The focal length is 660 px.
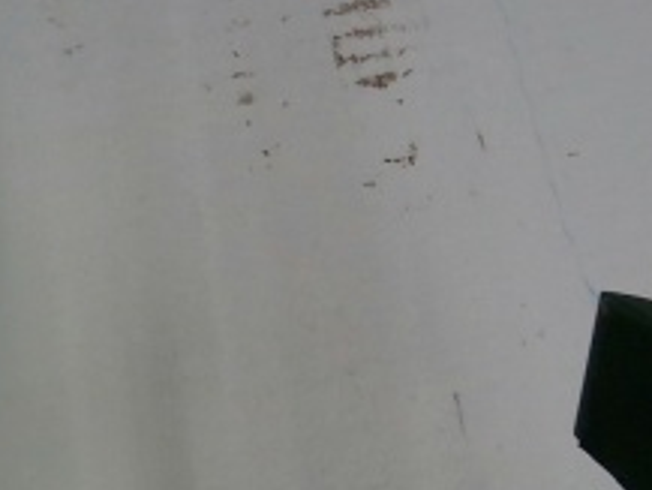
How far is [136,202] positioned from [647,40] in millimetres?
232

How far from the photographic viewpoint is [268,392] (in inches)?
8.83

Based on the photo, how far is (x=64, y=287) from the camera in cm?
21.3

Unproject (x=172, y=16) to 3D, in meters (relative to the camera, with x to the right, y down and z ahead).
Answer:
(-0.060, -0.089, 0.251)

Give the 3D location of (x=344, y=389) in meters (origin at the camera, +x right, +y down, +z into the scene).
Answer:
(0.006, 0.051, 0.232)

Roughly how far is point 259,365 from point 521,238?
115 millimetres

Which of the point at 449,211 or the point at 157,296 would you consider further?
the point at 449,211

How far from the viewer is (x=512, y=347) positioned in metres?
0.255

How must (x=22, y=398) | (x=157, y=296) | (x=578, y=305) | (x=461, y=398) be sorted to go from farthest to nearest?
(x=578, y=305), (x=461, y=398), (x=157, y=296), (x=22, y=398)

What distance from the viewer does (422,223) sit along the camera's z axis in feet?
0.846

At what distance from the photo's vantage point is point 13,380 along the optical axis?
0.658 ft

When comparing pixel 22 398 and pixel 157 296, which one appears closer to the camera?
pixel 22 398

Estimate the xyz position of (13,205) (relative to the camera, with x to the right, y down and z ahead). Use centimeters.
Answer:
(-10.9, -1.4, 21.5)

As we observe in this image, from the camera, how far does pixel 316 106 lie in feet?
0.847

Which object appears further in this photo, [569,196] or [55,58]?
[569,196]

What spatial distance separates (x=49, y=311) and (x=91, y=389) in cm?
3.0

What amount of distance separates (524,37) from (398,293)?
12.7 centimetres

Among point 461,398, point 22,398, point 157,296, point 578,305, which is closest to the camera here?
point 22,398

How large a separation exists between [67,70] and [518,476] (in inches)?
8.67

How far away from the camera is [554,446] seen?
24.9cm

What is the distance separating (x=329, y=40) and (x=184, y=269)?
0.110 meters

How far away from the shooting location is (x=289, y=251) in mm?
240

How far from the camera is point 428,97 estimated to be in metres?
0.273
